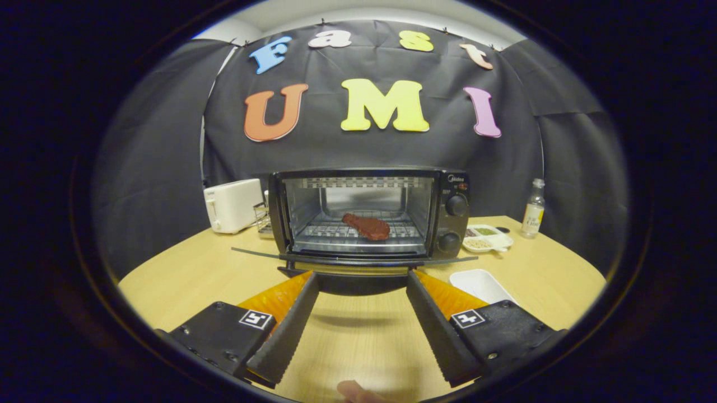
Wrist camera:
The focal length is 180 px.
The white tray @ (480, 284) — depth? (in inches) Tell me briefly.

It's roughly 7.9in from the lens.

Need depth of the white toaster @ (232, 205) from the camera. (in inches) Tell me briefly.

The depth is 17.6in.

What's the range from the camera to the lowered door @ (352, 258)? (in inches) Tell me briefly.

Close to 12.3in.

